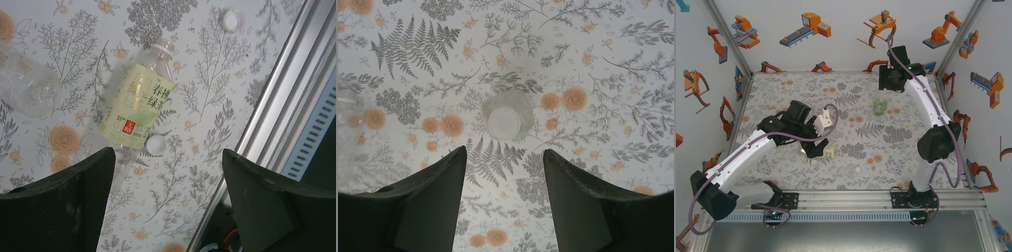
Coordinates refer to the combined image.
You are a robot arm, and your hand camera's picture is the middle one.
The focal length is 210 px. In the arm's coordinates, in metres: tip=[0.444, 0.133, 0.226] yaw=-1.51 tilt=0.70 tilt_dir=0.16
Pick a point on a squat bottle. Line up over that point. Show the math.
Squat bottle: at (507, 115)
Where the gripper would land: (510, 135)
Gap right in the picture ~ -0.003 m
Gap up in the picture ~ 0.019 m
Picture right, in the arm's axes = (cos(yaw), sin(yaw)) = (cos(-1.51), sin(-1.51)) = (0.061, -0.998)
Picture up, in the arm's axes = (-sin(yaw), cos(yaw)) = (0.998, 0.061)
Move = gap right * picture right + gap up * picture up = -0.003 * (0.061, -0.998) + 0.019 * (0.998, 0.061) = (0.019, 0.004) m
New position = tip + move = (0.444, 0.133) + (0.019, 0.004) = (0.463, 0.137) m
Distance to move = sqrt(0.019**2 + 0.004**2) = 0.019 m
Lined up before the move (within 0.02 m)? 0.019 < 0.02, so yes
